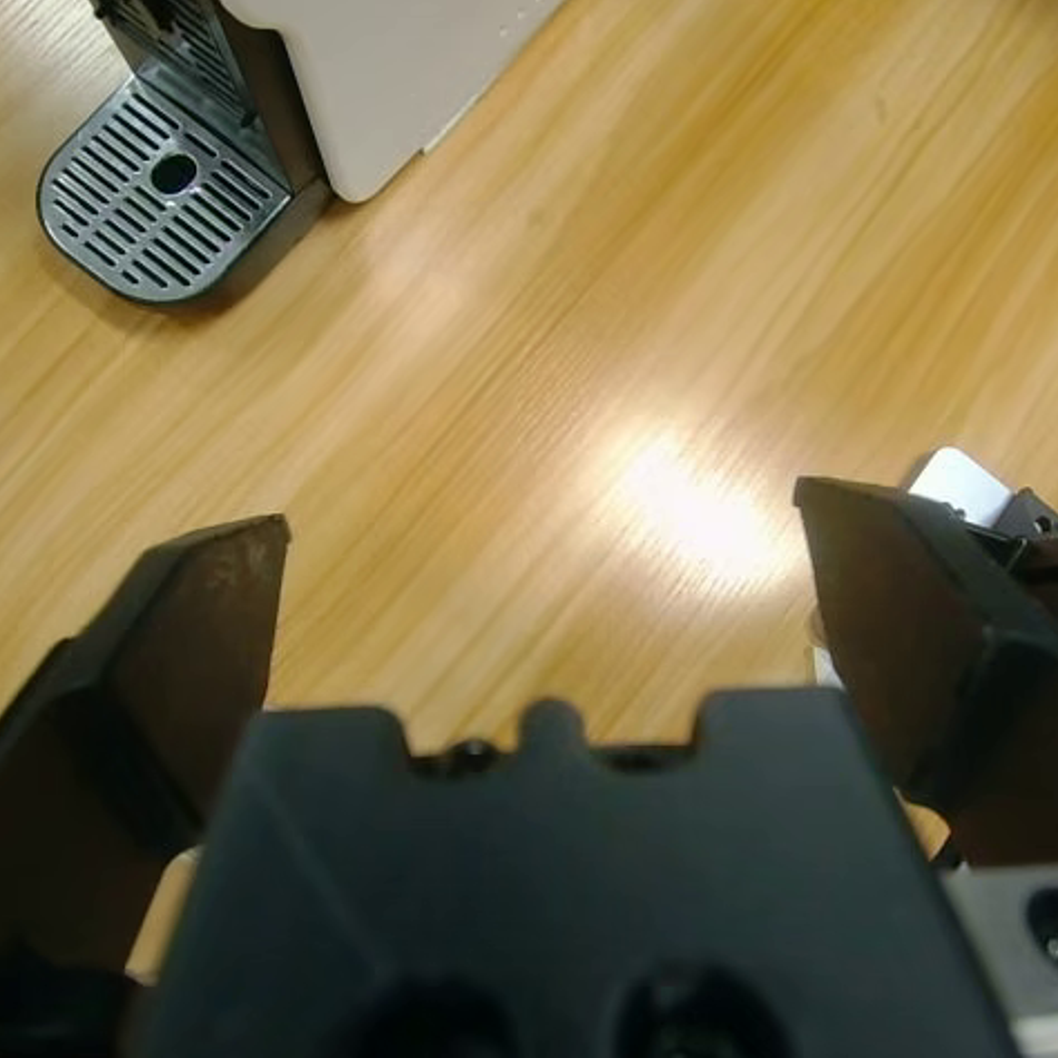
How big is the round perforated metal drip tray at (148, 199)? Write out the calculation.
Actual size ≈ 8.3 cm
Edges: (71, 137), (232, 266)
Apparent size = √((232 − 71)² + (266 − 137)²) = 206 px
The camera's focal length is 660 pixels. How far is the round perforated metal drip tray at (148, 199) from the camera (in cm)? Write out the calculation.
Distance = focal length × actual size / apparent size = 660 × 8.3 / 206 = 26.6 cm
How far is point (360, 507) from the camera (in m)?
0.289
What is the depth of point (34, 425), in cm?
27.8
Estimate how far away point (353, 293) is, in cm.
29.7
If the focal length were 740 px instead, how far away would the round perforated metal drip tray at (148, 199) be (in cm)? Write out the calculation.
Distance = focal length × actual size / apparent size = 740 × 8.3 / 206 = 29.8 cm
